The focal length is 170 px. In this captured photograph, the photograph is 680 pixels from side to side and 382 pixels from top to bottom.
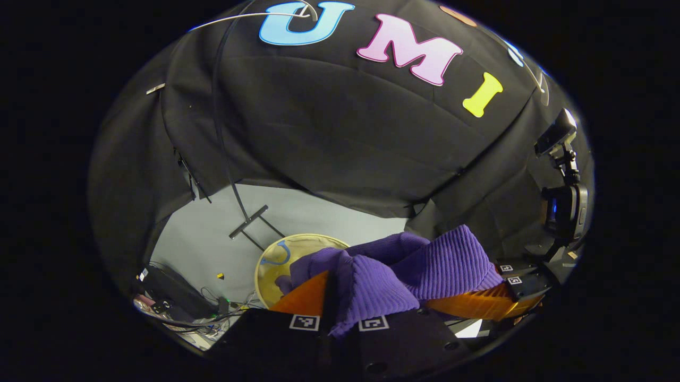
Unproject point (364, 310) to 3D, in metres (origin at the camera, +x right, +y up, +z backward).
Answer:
(0.013, -0.069, -0.069)

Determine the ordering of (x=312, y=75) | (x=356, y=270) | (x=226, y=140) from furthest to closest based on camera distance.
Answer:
(x=226, y=140), (x=312, y=75), (x=356, y=270)

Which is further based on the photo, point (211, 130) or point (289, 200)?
point (289, 200)

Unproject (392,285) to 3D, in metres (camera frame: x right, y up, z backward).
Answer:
(0.033, -0.065, -0.089)

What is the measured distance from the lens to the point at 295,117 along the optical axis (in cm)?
59.2

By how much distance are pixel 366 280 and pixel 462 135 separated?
80.3 cm

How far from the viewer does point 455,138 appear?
0.591m

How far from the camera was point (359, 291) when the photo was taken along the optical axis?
0.082 m

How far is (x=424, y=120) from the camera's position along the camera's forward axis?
21.63 inches

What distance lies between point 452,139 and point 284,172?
82.4cm

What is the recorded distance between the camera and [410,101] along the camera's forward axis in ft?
1.647

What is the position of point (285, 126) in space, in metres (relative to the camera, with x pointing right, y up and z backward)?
(-0.222, 0.316, -0.622)

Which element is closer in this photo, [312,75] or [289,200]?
[312,75]

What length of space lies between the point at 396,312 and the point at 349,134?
67.5 cm

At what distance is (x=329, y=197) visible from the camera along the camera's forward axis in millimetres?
927

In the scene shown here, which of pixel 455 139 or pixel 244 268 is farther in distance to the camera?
pixel 244 268

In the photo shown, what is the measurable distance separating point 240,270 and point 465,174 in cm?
135.1

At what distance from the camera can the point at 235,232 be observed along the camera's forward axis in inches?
31.43

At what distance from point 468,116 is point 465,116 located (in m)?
0.019

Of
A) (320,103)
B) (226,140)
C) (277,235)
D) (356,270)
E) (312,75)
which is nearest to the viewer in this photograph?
(356,270)

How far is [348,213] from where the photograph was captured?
945mm

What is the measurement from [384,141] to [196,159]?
39.50 inches

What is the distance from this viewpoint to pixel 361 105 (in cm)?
54.3
